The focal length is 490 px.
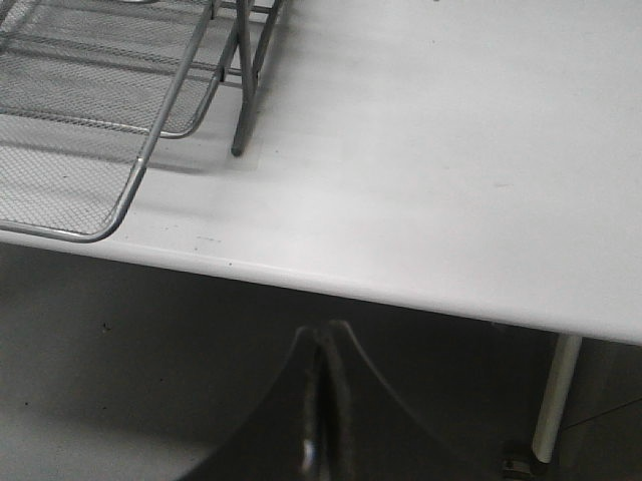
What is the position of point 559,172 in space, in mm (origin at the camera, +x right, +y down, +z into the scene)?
(224, -52, 462)

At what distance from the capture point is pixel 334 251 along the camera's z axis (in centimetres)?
41.1

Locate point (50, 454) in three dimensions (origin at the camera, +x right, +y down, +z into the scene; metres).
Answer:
(-0.576, 0.486, 1.073)

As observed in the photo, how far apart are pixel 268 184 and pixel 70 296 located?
1016 mm

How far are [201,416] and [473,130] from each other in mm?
917

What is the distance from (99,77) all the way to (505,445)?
104.8 centimetres

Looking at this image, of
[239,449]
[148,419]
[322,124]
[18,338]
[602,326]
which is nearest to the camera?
[239,449]

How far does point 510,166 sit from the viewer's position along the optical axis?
0.463m

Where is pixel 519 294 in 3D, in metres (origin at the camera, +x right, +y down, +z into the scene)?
(0.161, 0.052, 0.397)

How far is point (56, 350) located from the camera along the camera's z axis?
1.194 m

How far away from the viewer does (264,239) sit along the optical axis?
41.4cm

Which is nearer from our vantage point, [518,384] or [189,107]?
[189,107]

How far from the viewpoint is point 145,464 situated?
106.5 centimetres

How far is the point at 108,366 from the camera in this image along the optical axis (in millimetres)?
1175

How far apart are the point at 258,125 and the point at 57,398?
97.9cm

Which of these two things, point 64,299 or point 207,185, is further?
point 64,299

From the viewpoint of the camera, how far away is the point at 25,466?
41.65 inches

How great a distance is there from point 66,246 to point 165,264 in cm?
8.2

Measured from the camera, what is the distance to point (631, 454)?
0.821 metres

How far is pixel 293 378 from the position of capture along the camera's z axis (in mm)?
87

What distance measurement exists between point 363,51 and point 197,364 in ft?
2.899

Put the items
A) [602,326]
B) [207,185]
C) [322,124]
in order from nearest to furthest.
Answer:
[602,326] < [207,185] < [322,124]

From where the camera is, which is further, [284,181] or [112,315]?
[112,315]
